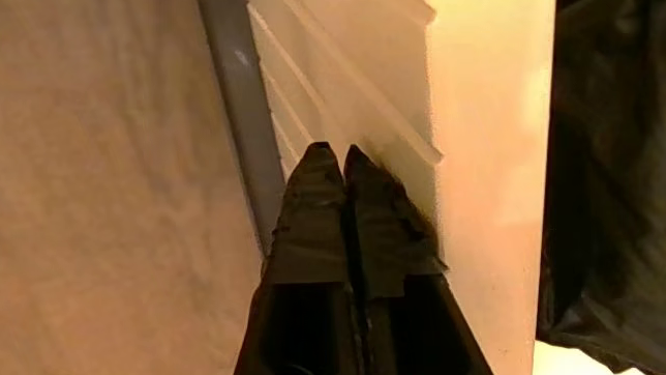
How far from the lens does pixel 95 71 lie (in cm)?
50.8

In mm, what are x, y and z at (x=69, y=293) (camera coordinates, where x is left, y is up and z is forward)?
(243, -98, 592)

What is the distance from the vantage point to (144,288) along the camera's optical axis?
63.2cm

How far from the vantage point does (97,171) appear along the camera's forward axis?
1.804 feet

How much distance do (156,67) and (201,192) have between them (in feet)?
0.414

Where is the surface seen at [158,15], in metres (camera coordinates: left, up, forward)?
(0.136, 0.133, 0.509)

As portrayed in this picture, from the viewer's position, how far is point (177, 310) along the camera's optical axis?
2.175ft

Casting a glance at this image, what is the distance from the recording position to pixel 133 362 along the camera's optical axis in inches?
26.74

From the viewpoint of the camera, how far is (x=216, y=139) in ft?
1.917

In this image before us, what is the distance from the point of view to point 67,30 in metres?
0.485

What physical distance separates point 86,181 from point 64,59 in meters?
0.108

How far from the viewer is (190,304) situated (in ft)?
2.181

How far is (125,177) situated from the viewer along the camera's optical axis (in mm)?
566

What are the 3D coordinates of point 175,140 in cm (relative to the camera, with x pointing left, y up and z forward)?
(13.7, 4.0, 56.6)
